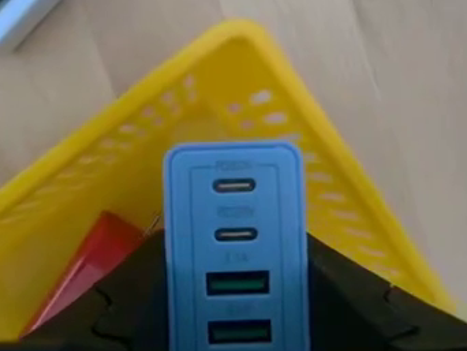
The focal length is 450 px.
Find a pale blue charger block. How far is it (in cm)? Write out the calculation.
Pixel: (235, 260)
Opposite edges: (166, 262), (308, 257)
Span in the image = √((308 − 166)² + (262 − 257)²) = 142 px
Actual span ≈ 2.8 cm
Depth = focal length × actual span ÷ span in the image = 450 × 2.8 ÷ 142 = 8.9 cm
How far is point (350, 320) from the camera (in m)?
0.070
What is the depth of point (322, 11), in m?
0.161
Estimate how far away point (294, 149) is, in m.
0.087
